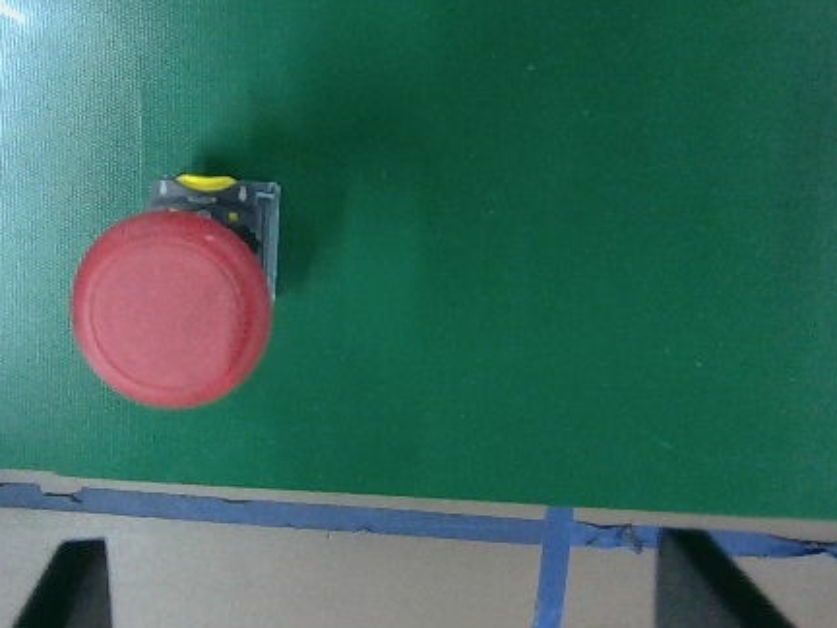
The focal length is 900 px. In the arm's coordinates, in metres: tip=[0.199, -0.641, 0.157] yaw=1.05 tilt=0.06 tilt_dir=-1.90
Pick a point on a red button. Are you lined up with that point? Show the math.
Red button: pixel (171, 291)
Going straight down, the gripper lands at: (371, 398)
Gap right in the picture: about -0.041 m
Gap up in the picture: about 0.042 m
Picture right, in the arm's axes = (cos(yaw), sin(yaw)) = (cos(1.05), sin(1.05)) = (0.498, 0.867)
Picture up, in the arm's axes = (-sin(yaw), cos(yaw)) = (-0.867, 0.498)
Move = gap right * picture right + gap up * picture up = -0.041 * (0.498, 0.867) + 0.042 * (-0.867, 0.498) = (-0.057, -0.015) m
Goal = tip + move = (0.199, -0.641) + (-0.057, -0.015) = (0.142, -0.656) m
Length of the move = sqrt((-0.057)^2 + (-0.015)^2) = 0.059 m
Lined up (within 0.02 m)? 0.059 >= 0.02, so no
